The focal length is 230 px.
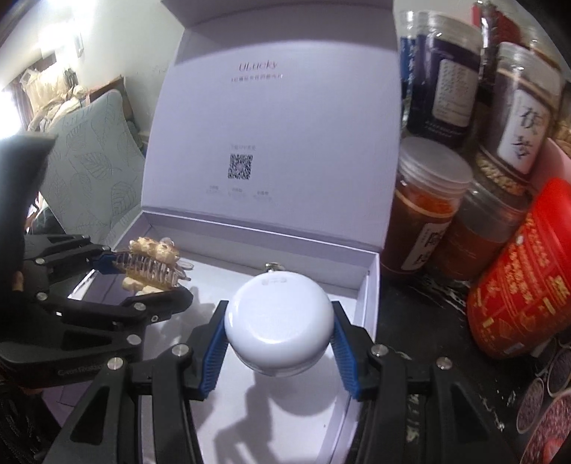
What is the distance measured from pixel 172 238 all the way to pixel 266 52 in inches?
7.90

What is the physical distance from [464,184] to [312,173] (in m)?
0.107

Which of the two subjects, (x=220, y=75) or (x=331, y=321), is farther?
(x=220, y=75)

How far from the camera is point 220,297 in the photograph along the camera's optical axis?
19.3 cm

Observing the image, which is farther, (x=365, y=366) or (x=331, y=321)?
(x=331, y=321)

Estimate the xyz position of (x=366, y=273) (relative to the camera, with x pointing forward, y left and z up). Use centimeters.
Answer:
(16.4, -6.1, -3.1)

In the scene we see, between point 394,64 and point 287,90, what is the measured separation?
8.7 cm

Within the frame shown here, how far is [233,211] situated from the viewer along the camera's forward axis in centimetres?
17.2

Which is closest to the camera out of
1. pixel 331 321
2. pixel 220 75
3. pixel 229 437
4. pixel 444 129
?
pixel 331 321

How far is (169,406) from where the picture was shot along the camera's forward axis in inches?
1.72

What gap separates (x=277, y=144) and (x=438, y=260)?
172mm

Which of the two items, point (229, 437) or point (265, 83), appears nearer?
point (229, 437)

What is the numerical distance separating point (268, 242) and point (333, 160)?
0.078m

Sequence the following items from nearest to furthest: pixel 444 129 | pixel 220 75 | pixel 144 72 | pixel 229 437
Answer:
pixel 229 437, pixel 444 129, pixel 220 75, pixel 144 72

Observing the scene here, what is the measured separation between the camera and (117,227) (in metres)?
0.629

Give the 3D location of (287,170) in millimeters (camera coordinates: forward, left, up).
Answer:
(157, -2, 43)

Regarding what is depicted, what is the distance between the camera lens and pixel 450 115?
12.7cm

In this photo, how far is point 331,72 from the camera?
0.138m

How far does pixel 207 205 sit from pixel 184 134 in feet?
0.231

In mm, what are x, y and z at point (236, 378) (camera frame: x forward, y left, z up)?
(145, 36, -111)

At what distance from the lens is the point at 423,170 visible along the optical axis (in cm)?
12.4

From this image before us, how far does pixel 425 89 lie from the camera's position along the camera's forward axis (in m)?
0.129

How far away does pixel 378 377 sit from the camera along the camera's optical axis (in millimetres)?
62
